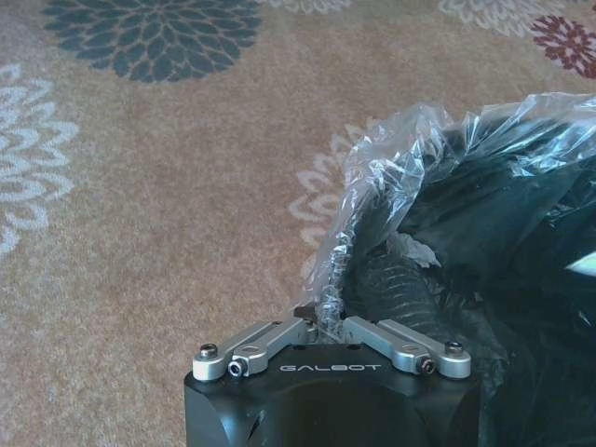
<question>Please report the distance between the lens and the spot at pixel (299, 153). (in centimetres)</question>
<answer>58.6</answer>
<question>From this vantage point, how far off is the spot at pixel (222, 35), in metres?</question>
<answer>0.676</answer>
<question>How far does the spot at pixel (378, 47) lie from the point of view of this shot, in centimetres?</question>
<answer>73.7</answer>
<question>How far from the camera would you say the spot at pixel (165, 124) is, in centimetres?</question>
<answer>56.7</answer>
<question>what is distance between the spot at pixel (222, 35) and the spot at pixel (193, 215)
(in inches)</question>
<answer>14.9</answer>
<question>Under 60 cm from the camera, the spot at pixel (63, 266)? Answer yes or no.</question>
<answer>Yes</answer>
